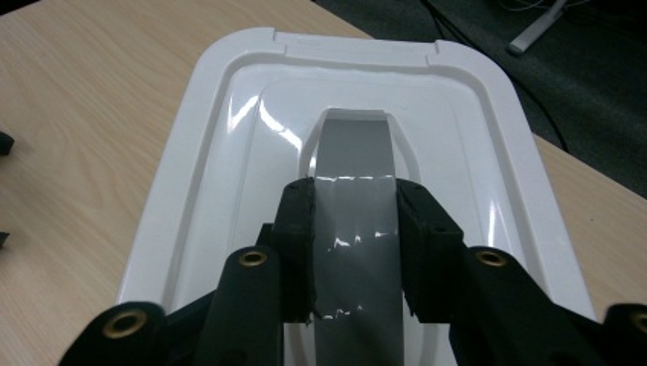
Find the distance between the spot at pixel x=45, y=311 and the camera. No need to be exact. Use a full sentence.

Along the camera's viewing axis, the spot at pixel x=45, y=311 is 24 cm out.

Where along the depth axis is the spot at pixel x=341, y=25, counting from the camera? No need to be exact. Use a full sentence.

The camera's distance to the spot at pixel x=341, y=25 comes out to 44 cm.

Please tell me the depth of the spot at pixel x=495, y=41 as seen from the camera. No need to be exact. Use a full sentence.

The spot at pixel x=495, y=41 appears at a camera distance of 147 cm.

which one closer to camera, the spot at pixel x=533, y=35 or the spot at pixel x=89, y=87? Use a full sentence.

Of the spot at pixel x=533, y=35 and the spot at pixel x=89, y=87, the lower depth value goes to the spot at pixel x=89, y=87.

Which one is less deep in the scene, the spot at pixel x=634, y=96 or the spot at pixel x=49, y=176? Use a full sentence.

Of the spot at pixel x=634, y=96 and the spot at pixel x=49, y=176, the one in front from the camera's view is the spot at pixel x=49, y=176.

